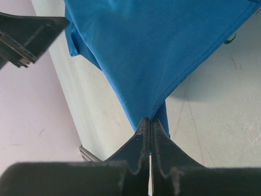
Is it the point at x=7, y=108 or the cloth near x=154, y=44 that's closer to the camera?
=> cloth near x=154, y=44
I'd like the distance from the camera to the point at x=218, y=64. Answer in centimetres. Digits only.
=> 17.0
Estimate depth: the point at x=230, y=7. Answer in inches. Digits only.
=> 5.5
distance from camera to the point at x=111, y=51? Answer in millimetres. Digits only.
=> 217
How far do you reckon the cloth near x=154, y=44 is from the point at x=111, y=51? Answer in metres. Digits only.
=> 0.050
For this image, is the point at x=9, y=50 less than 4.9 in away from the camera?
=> No.
